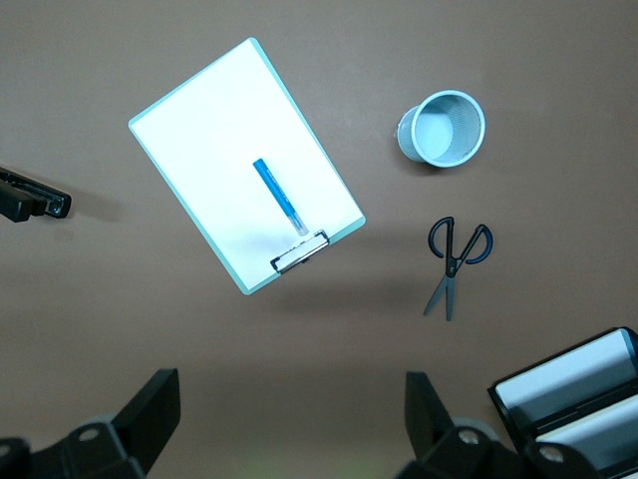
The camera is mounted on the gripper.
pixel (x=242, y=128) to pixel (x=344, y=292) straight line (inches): 11.4
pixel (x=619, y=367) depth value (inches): 23.8
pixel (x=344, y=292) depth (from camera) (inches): 23.8
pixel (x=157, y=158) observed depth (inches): 22.3
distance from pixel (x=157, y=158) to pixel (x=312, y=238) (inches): 10.2
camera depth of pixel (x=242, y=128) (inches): 22.0
